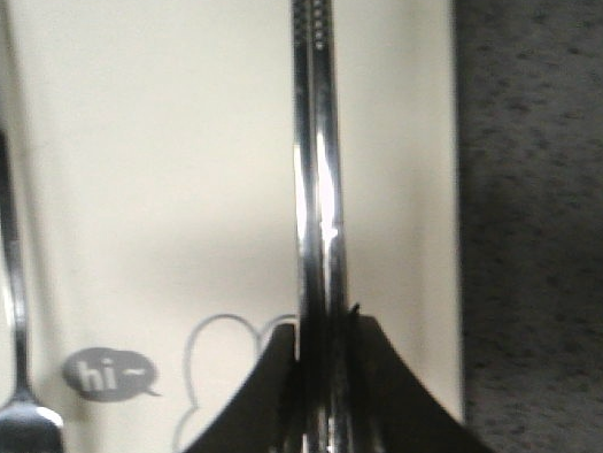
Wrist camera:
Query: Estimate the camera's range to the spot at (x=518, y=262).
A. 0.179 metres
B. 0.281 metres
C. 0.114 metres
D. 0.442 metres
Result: A
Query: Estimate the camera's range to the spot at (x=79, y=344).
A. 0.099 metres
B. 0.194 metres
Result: B
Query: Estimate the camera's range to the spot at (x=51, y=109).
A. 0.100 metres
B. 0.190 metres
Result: B
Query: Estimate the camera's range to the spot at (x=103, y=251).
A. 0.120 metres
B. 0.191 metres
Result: B
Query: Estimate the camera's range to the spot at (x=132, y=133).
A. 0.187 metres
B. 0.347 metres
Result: A
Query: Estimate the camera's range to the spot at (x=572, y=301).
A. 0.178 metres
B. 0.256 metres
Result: A
